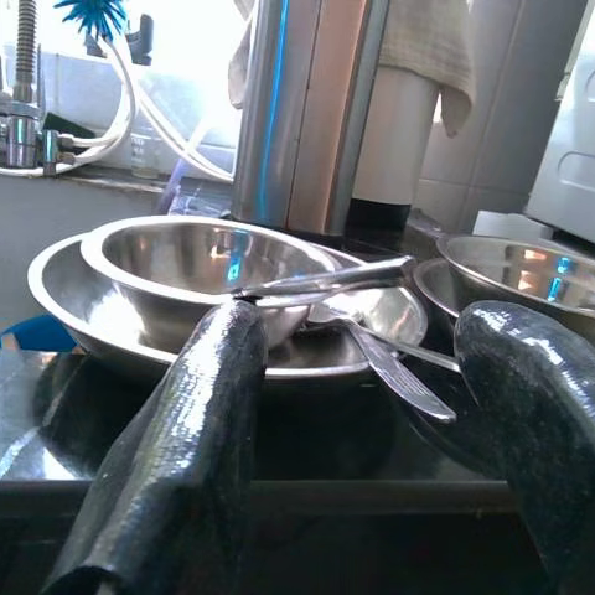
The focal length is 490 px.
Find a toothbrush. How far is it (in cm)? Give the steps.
Position in the image: (93, 19)
Edges: (63, 19), (125, 19)
Span in the image = 125 - 63 = 62 px
True span ≈ 5.1 cm
Distance = focal length · true span / span in the image = 490 · 5.1 / 62 = 40.3 cm
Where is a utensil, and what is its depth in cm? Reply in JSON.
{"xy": [77, 282], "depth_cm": 23.1}
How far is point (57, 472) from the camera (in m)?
0.15
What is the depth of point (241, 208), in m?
0.45
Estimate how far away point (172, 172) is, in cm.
59.1
